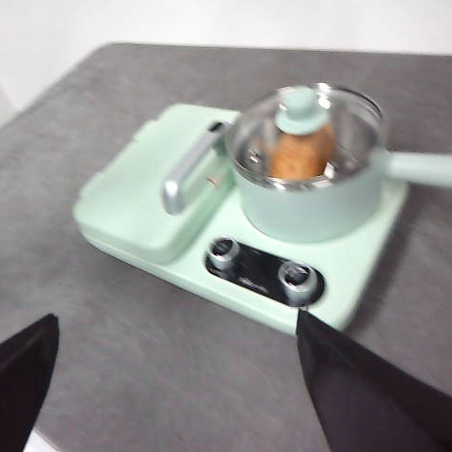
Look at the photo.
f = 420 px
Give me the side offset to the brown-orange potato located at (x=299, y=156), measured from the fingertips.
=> 124 millimetres to the right
